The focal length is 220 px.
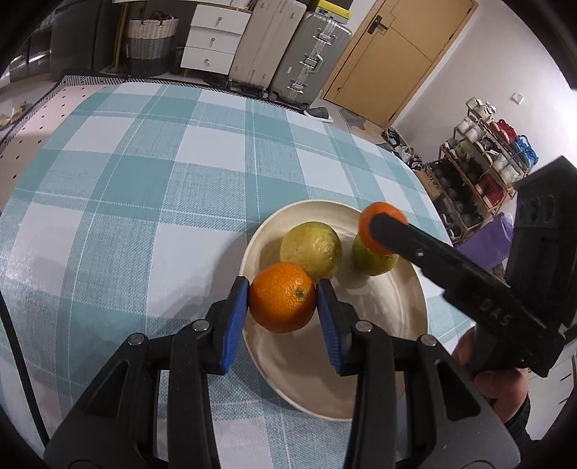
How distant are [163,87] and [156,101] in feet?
0.213

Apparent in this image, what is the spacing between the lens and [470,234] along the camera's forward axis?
1.309 metres

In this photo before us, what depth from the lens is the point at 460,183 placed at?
1449mm

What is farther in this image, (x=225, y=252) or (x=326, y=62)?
(x=326, y=62)

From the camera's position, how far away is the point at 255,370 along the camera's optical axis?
14.7 centimetres

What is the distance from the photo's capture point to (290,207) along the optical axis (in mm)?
212

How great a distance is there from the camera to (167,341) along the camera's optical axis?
0.066 meters

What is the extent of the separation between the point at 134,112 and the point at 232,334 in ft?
1.115

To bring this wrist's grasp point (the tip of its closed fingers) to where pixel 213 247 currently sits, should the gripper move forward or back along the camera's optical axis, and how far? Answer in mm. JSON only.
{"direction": "forward", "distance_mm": 62}

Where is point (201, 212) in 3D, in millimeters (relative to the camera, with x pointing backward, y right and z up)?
(-207, -80, 13)

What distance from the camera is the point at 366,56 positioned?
5.405 feet

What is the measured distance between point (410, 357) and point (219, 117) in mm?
364

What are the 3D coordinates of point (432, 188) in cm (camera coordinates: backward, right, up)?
(-156.7, 128.3, 32.5)

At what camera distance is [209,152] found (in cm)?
25.7

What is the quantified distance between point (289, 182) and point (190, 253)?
0.159 meters

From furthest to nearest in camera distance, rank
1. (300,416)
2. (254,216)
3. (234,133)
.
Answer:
(234,133) → (254,216) → (300,416)

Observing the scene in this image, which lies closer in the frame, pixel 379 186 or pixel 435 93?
pixel 379 186

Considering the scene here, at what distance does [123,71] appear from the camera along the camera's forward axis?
1081 mm

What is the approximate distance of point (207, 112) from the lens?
30.5 centimetres

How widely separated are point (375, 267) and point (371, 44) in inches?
94.92

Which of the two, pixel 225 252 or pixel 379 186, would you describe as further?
pixel 379 186

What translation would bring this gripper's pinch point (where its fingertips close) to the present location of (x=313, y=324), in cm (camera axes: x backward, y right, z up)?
(-5.3, 2.8, -5.3)

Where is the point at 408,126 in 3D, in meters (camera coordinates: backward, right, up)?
(-2.182, 1.519, 1.203)

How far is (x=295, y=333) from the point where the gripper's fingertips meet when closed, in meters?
0.072

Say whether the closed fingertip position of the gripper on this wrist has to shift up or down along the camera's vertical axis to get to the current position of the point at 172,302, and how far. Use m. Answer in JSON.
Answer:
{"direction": "down", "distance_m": 0.025}

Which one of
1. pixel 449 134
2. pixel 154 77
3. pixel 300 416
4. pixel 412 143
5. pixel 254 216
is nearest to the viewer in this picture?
pixel 300 416

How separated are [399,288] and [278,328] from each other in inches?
7.89
